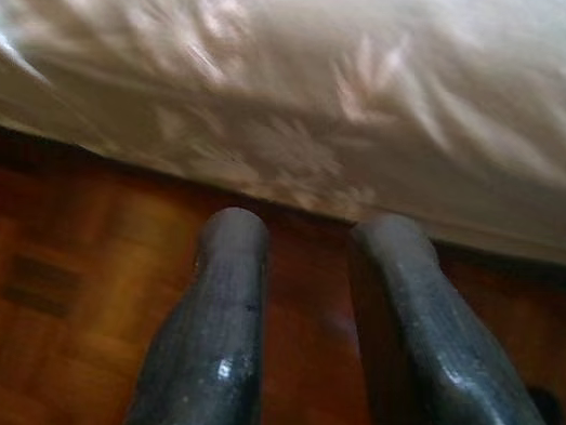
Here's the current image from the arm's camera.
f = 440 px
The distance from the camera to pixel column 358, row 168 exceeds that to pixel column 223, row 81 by 55 millimetres.
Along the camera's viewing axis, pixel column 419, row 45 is 261 millimetres out.
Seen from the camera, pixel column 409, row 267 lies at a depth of 73 millimetres.
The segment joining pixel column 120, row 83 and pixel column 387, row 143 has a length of 195 millimetres.
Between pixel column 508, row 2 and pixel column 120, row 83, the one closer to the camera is pixel column 508, row 2.
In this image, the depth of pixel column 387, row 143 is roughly 295 millimetres.
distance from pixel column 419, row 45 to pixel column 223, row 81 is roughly 125 millimetres
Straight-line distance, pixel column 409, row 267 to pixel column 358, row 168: 276 millimetres.
